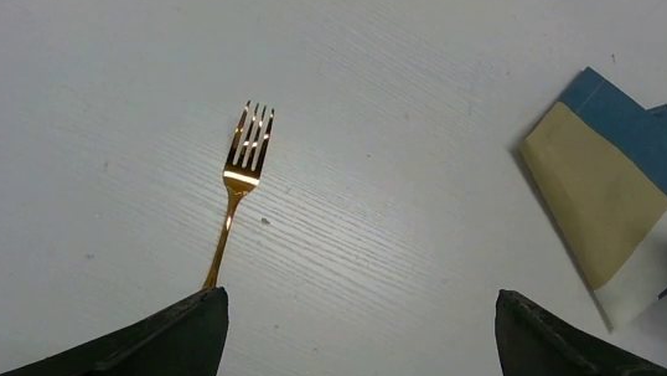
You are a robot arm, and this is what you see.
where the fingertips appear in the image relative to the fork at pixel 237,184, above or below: Below.
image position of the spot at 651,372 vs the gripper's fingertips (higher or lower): Lower.
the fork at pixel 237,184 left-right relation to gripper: Left.
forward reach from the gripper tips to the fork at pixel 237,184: 18.3 centimeters.
